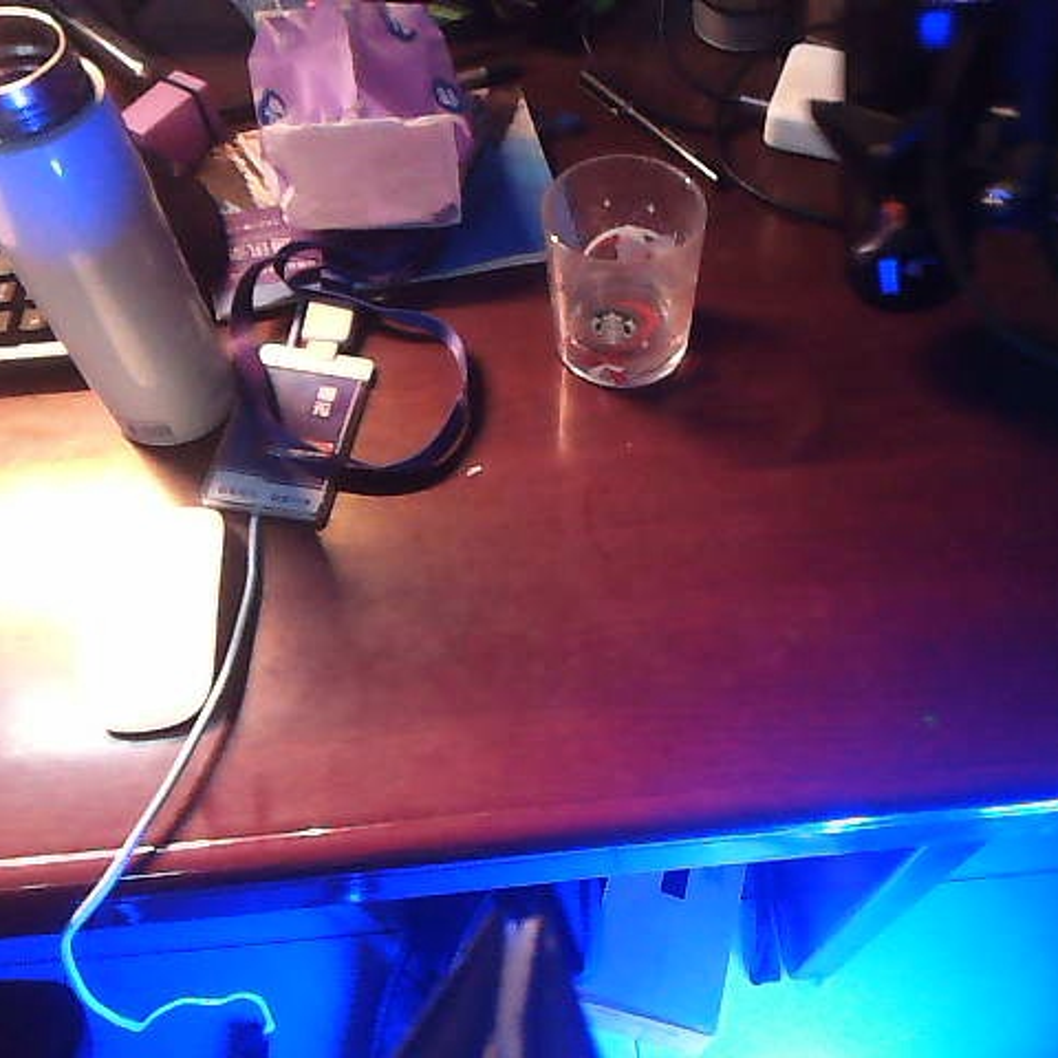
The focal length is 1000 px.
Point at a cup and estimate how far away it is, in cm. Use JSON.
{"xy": [624, 214], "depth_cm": 51.2}
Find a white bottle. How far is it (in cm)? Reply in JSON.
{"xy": [20, 122], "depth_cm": 36.0}
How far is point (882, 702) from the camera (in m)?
0.442
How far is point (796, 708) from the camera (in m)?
0.441
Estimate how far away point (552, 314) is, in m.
0.563
